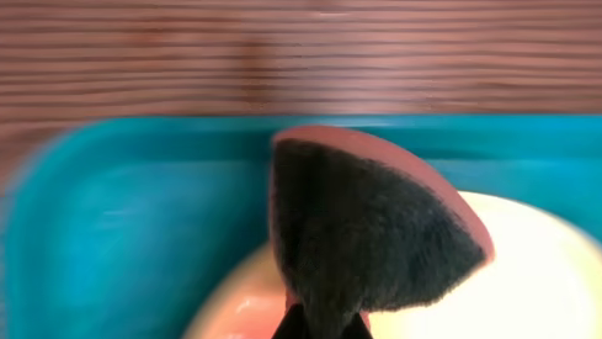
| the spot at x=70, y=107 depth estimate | 152 mm |
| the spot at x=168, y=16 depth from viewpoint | 152 mm |
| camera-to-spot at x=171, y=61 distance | 152 mm |
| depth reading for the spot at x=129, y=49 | 152 mm |
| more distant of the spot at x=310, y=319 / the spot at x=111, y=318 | the spot at x=111, y=318 |
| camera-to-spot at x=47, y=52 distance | 151 mm |
